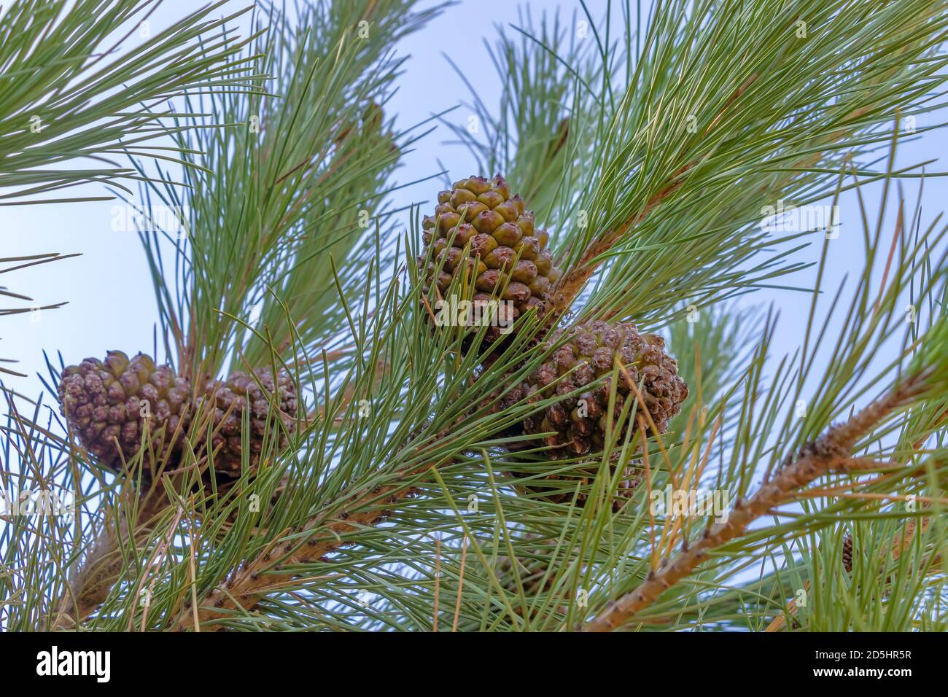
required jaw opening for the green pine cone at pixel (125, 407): 6.7 centimetres.
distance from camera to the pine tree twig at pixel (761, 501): 50.8 centimetres.
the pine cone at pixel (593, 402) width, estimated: 7.0 centimetres.
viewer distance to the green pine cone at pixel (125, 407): 74.9 centimetres.
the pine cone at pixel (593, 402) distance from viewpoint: 63.4 centimetres.
